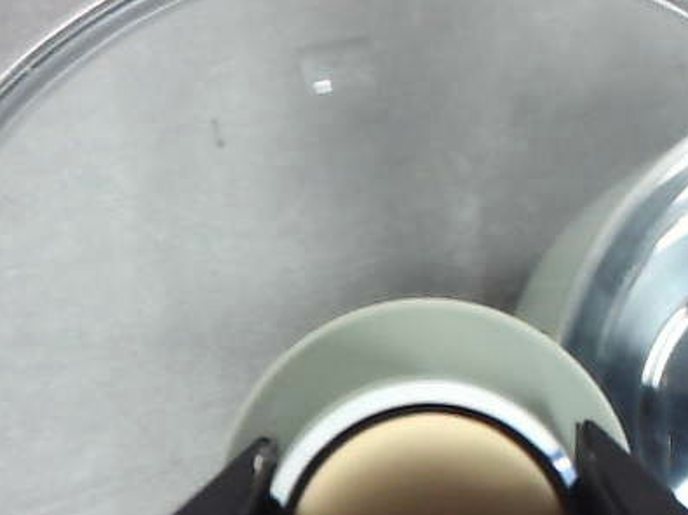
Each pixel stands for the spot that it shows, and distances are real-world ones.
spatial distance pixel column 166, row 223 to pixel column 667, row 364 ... 246 millimeters
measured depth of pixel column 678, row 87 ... 384 millimeters
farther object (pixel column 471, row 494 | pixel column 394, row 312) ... pixel column 394, row 312
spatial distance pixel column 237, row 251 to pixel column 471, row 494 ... 313 millimeters
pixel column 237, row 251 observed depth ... 399 millimeters
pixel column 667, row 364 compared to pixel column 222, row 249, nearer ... pixel column 667, row 364
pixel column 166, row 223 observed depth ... 405 millimeters
